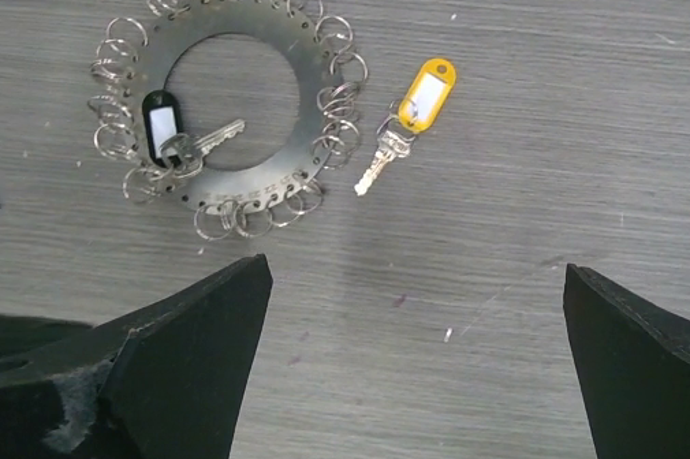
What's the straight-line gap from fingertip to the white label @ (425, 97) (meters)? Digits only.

0.194

